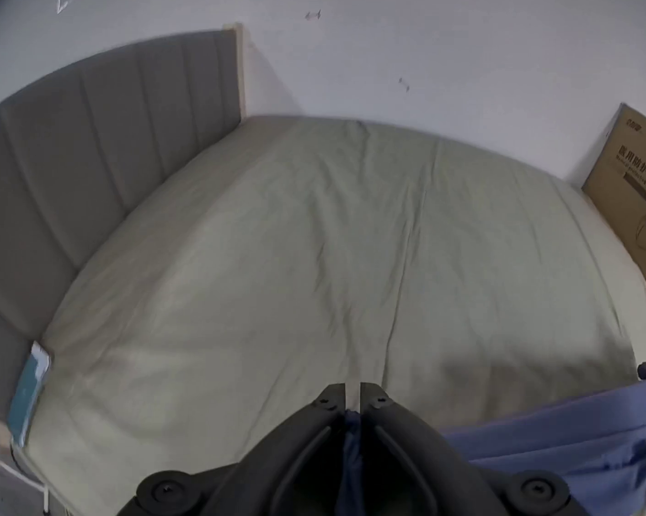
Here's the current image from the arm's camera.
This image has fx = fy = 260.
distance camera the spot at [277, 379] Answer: I'd estimate 25 centimetres.
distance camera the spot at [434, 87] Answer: I'd estimate 73 centimetres.
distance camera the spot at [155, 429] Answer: I'd estimate 20 centimetres.
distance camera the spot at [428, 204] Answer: I'd estimate 48 centimetres.
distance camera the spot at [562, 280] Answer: I'd estimate 35 centimetres.
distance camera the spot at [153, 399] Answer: I'd estimate 22 centimetres.
